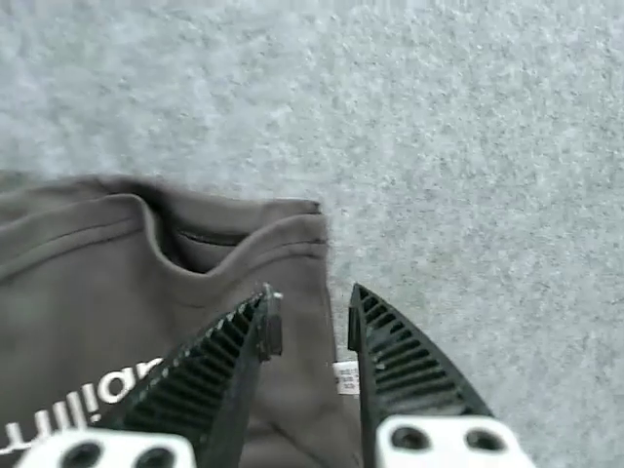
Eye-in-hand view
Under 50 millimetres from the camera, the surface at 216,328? nope
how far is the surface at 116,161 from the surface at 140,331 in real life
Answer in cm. Roughly 6.6 centimetres in a straight line.
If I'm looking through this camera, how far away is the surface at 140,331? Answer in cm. 17.3 centimetres.
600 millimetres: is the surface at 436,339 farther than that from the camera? nope
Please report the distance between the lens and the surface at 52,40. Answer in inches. 6.3 inches from the camera.
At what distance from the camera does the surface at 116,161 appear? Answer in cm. The surface at 116,161 sits about 17.1 centimetres away.
